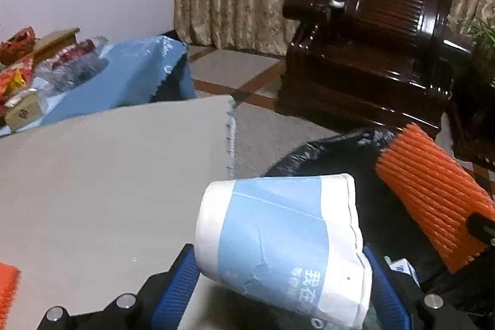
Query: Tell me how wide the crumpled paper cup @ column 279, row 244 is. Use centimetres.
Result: 7.0 centimetres
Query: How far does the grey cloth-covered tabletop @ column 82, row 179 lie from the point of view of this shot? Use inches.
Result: 13.0 inches
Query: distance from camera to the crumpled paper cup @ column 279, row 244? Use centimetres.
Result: 10.3 centimetres
